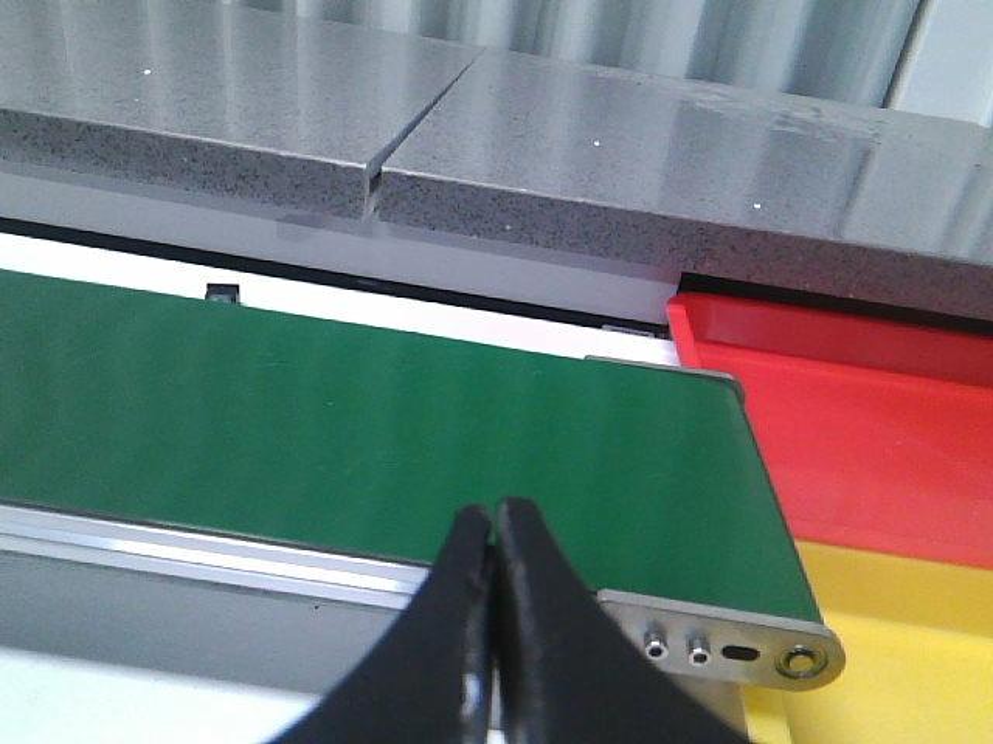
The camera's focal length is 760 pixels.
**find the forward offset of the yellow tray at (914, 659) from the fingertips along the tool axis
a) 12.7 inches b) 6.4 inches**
b) 6.4 inches

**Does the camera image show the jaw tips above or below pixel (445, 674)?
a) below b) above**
b) above

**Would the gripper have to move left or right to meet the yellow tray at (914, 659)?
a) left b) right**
b) right

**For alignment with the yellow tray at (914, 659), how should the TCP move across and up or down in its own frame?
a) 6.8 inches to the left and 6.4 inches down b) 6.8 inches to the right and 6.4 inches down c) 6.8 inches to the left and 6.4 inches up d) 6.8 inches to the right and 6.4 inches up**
b) 6.8 inches to the right and 6.4 inches down

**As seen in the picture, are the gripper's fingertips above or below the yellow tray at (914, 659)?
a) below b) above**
b) above

